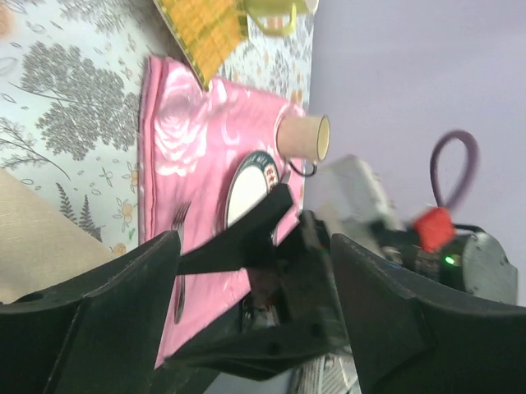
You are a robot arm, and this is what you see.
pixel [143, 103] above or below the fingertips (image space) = Above
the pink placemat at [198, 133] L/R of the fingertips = Left
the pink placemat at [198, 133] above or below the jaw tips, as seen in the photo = Above
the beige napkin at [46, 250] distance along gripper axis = 2.9 centimetres
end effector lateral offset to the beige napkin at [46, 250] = 14.1 centimetres to the left
